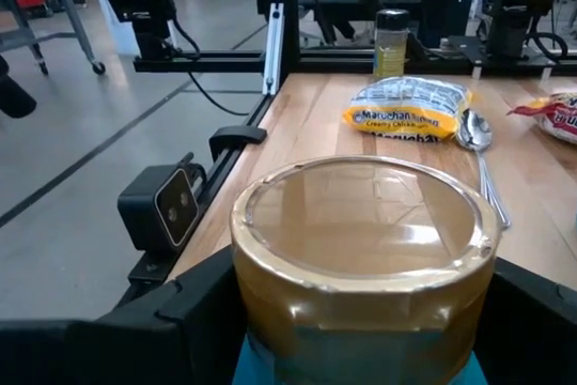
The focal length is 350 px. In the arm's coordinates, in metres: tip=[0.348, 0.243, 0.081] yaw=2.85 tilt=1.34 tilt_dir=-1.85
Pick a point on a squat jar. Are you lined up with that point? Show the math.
Squat jar: at (361, 262)
Where the gripper would land, going straight down: (354, 252)
Gap right in the image ≈ 0.000 m
Gap up in the image ≈ -0.024 m
Image right, in the arm's axes = (cos(yaw), sin(yaw)) = (cos(2.85), sin(2.85)) = (-0.958, 0.287)
Image up, in the arm's axes = (-sin(yaw), cos(yaw)) = (-0.287, -0.958)
Move = gap right * image right + gap up * image up = 0.000 * (-0.958, 0.287) + (-0.024) * (-0.287, -0.958) = (0.007, 0.023) m
Target = tip + move = (0.348, 0.243) + (0.007, 0.023) = (0.355, 0.266) m
Length of the move = sqrt(0.007^2 + 0.023^2) = 0.024 m
Lined up (within 0.02 m)? 0.024 >= 0.02, so no
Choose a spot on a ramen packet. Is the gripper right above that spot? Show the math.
Ramen packet: at (414, 109)
Where the gripper would land, going straight down: (354, 252)
Gap right in the image ≈ 0.084 m
Gap up in the image ≈ 0.278 m
Image right, in the arm's axes = (cos(yaw), sin(yaw)) = (cos(2.85), sin(2.85)) = (-0.958, 0.287)
Image up, in the arm's axes = (-sin(yaw), cos(yaw)) = (-0.287, -0.958)
Move = gap right * image right + gap up * image up = 0.084 * (-0.958, 0.287) + 0.278 * (-0.287, -0.958) = (-0.160, -0.242) m
Target = tip + move = (0.348, 0.243) + (-0.160, -0.242) = (0.188, 0.001) m
Length of the move = sqrt((-0.160)^2 + (-0.242)^2) = 0.290 m
Lined up (within 0.02 m)? 0.290 >= 0.02, so no
